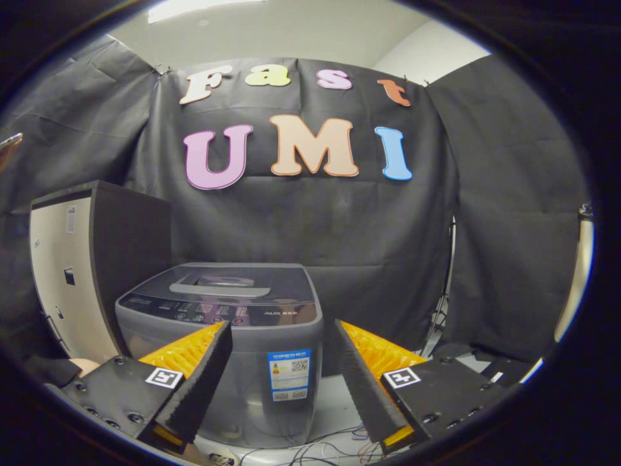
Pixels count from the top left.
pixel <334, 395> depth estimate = 35.5 cm.
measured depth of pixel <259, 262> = 76.2 cm.
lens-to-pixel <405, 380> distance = 6.2 cm.
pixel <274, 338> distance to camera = 25.1 cm.
